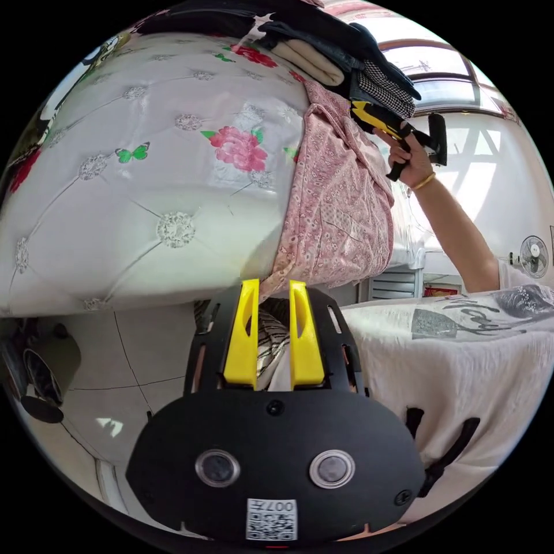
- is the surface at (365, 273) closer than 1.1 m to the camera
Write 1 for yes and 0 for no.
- 1
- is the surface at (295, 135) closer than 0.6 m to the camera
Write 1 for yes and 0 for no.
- 1
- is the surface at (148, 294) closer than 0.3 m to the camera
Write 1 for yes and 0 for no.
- 1
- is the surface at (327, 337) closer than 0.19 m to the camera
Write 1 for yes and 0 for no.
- 1
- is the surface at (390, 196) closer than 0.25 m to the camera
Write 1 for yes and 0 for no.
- 0
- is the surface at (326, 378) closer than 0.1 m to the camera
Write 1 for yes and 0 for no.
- 1
